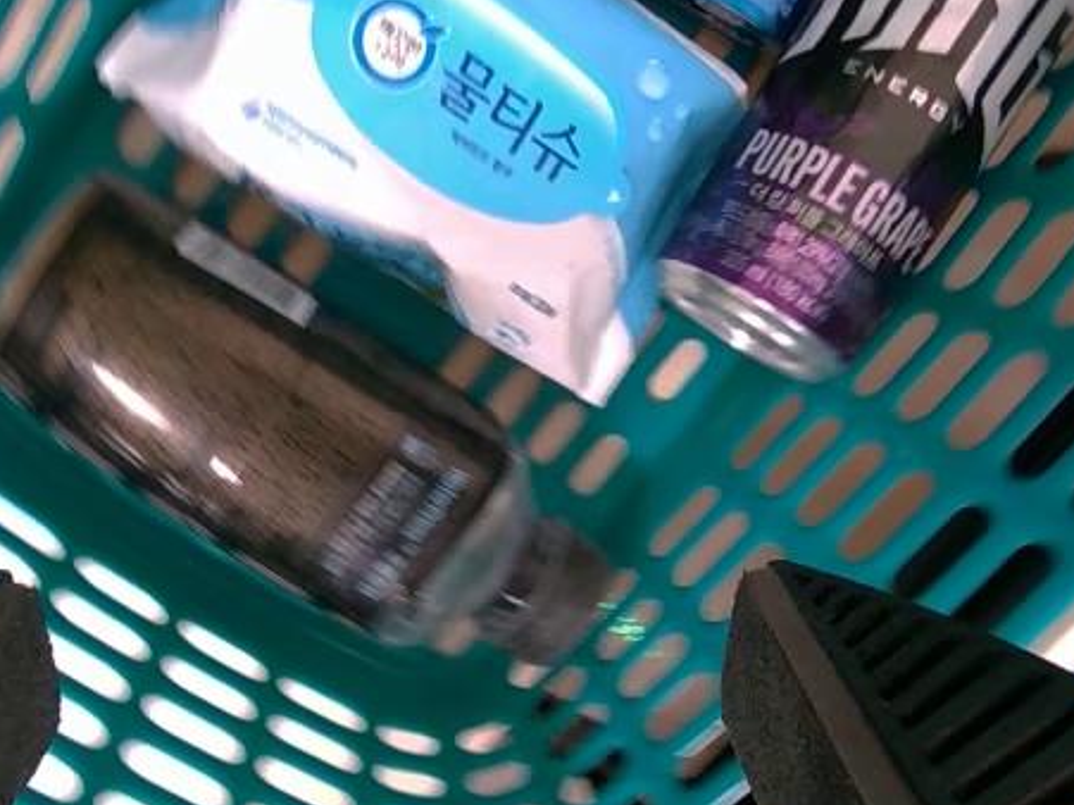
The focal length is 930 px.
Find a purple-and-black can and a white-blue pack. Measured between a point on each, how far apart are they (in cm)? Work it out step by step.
Purple-and-black can: at (918, 55), depth ≈ 20.5 cm
White-blue pack: at (479, 120), depth ≈ 21.5 cm
Offset in the image plane ≈ 9.8 cm
Depth offset = 21.5 − 20.5 = 1.0 cm
Distance = √(offset in the image plane² + depth offset²) = √(9.8² + 1.0²) = 9.9 cm
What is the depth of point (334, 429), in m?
0.216
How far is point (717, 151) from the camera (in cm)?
23.3
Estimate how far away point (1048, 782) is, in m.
0.075
